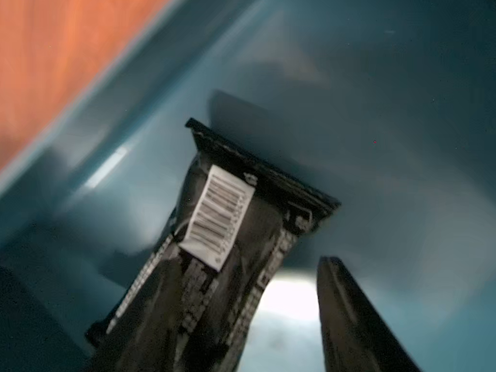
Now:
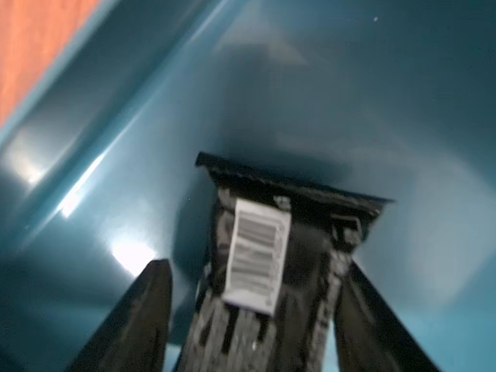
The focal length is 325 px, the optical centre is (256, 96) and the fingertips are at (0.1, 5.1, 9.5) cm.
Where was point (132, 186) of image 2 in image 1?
[155, 169]
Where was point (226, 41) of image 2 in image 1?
[250, 46]
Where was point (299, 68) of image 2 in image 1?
[311, 77]
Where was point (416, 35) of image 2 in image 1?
[422, 55]
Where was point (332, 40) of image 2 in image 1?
[344, 54]
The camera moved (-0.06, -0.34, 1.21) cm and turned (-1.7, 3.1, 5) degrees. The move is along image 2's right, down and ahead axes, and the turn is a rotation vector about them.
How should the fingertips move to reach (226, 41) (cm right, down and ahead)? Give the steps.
In image 1: (250, 46)
Lens distortion: small
With the camera's turn undone = (250, 46) rotated by (1.7, -3.1, -5) degrees = (228, 37)
Parallax in y = 37 - 41 = -4 px, too small to triangulate
Estimated depth ~ 10.3 cm
Right of the camera ~ -0.9 cm
Down from the camera ~ -1.6 cm
From the fingertips = (right, down, depth) - fingertips = (-0.9, -1.6, 10.3) - (0.1, 5.1, 9.5) = (-1.0, -6.7, 0.8) cm
Is that point where the fingertips would close? no
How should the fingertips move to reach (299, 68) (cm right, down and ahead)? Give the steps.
In image 1: (311, 77)
Lens distortion: small
With the camera's turn undone = (311, 77) rotated by (1.7, -3.1, -5) degrees = (291, 64)
Parallax in x = 291 - 299 = -8 px, too small to triangulate
Estimated depth ~ 10.5 cm
Right of the camera = (x - centre x) * depth / focal length = (299 - 256) * 10.5 / 325 = 1.4 cm
Down from the camera = (y - centre y) * depth / focal length = (68 - 96) * 10.5 / 325 = -0.9 cm
From the fingertips = (right, down, depth) - fingertips = (1.4, -0.9, 10.5) - (0.1, 5.1, 9.5) = (1.3, -6.0, 1.0) cm
Is that point where the fingertips would close? no
